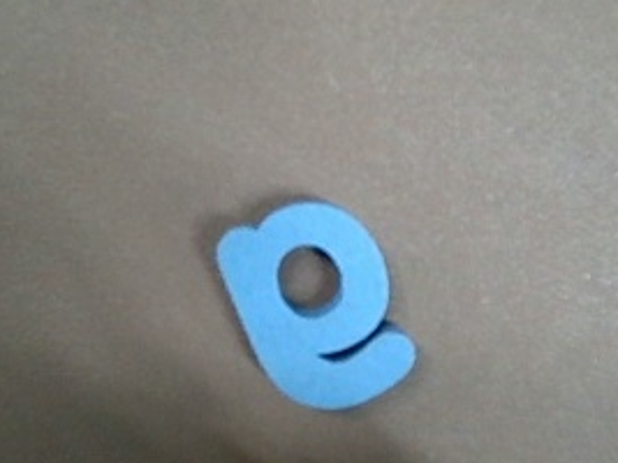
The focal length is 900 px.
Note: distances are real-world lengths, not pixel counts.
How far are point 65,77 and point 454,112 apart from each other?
2.35 inches

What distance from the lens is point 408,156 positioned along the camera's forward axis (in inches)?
5.58

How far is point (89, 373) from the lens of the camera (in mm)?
144

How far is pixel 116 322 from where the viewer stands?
0.470 ft

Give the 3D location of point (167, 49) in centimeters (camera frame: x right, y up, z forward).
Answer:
(-2.1, 2.7, 13.8)

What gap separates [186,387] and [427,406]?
0.040 m

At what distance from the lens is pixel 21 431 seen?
0.145 m

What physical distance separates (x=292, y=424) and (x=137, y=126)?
0.054 meters

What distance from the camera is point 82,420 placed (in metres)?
0.145

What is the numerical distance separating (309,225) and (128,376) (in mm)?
39

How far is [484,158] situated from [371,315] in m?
0.031

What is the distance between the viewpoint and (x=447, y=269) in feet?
0.476

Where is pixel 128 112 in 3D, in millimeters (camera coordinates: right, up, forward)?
(-27, 18, 139)

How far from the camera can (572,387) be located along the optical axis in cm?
14.9

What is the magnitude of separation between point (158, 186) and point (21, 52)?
0.093ft

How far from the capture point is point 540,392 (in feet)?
0.488

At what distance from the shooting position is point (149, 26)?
0.137 m

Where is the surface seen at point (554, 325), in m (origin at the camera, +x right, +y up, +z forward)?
(0.041, -0.016, 0.147)
